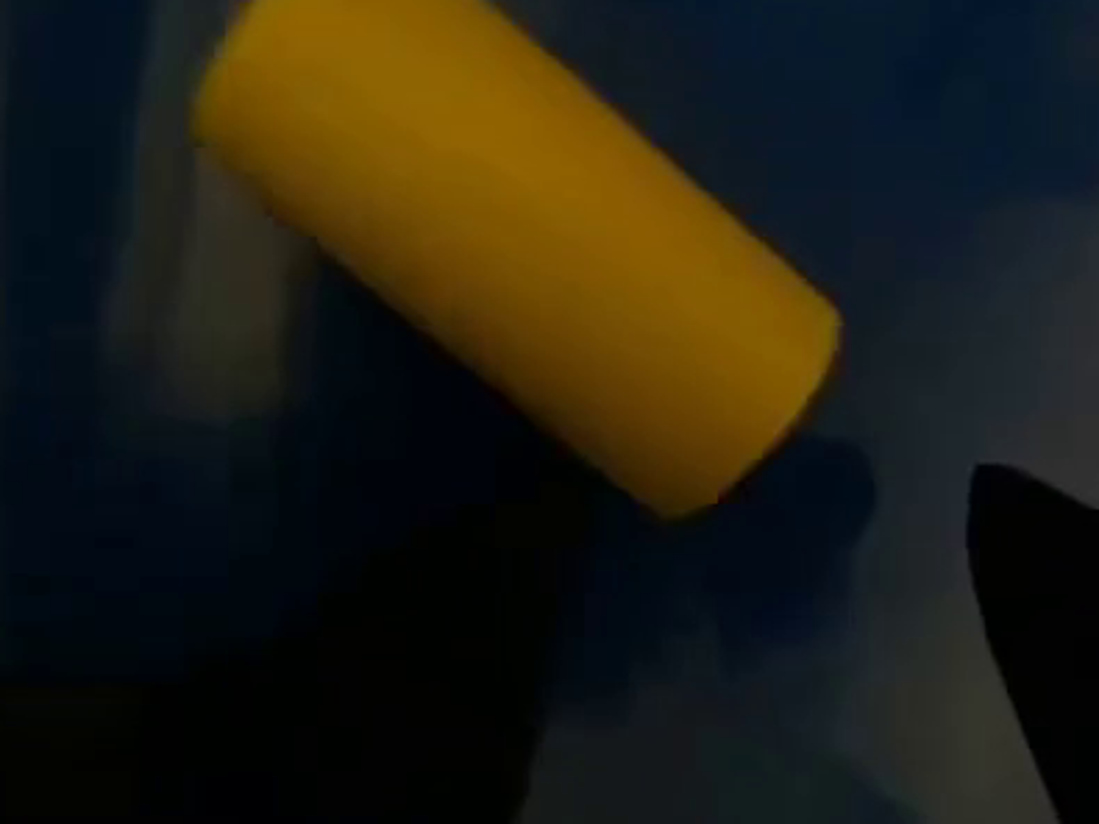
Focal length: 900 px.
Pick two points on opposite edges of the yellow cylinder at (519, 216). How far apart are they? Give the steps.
Real span ≈ 2.8 cm
Edges: (424, 326), (610, 112)
Apparent span = √((610 − 424)² + (326 − 112)²) = 284 px
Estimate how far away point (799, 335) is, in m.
0.09
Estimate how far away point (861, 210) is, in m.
0.12
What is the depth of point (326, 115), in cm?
7.9
